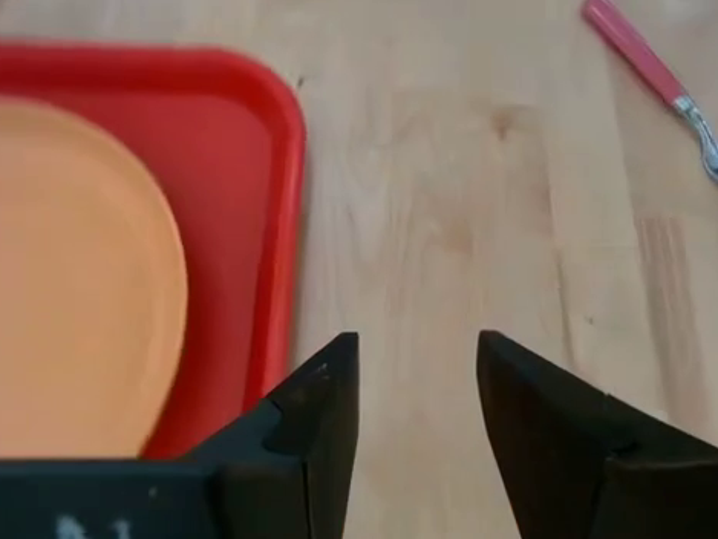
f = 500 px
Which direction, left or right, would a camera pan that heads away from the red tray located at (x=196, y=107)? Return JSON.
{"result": "right"}
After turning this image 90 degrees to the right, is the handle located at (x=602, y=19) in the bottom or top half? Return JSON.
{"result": "bottom"}
